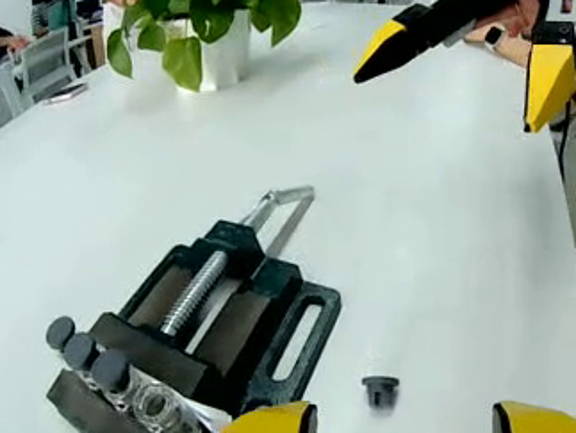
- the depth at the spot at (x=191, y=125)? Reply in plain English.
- It's roughly 50.1cm from the lens.
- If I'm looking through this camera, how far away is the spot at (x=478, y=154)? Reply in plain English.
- Its depth is about 36.5cm.
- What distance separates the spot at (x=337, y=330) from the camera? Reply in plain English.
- The camera is 21.7cm from the spot at (x=337, y=330).
